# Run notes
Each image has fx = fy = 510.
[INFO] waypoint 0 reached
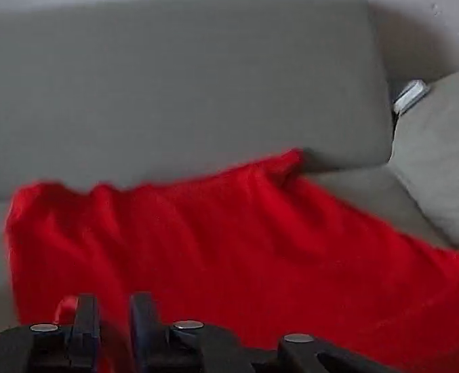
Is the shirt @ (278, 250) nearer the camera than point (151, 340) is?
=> No
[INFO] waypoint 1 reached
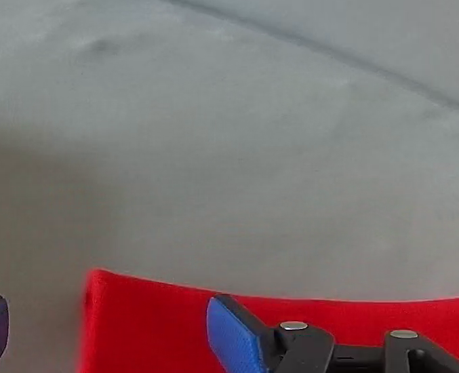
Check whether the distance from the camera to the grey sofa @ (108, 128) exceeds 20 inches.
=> No
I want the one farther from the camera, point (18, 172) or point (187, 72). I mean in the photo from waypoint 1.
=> point (187, 72)
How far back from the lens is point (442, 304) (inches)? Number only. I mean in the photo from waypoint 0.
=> 13.3
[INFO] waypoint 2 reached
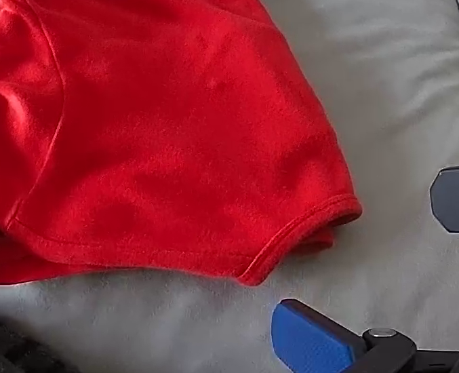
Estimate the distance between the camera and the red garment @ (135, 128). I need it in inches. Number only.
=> 10.6
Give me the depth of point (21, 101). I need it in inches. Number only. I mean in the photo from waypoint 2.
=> 9.8
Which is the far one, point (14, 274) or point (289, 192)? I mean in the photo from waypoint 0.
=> point (289, 192)
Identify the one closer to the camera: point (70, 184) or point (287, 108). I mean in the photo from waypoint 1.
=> point (70, 184)
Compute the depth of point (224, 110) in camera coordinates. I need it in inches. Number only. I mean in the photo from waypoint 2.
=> 11.5
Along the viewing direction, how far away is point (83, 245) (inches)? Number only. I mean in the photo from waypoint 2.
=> 9.2
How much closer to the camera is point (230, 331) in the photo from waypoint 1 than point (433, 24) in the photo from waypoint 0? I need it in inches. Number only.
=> 28.1
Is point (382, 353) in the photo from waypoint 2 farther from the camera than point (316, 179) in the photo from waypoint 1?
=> No
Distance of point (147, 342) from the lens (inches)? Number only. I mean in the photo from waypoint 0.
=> 4.1
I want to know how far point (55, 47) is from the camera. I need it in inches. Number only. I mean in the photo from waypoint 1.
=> 12.9
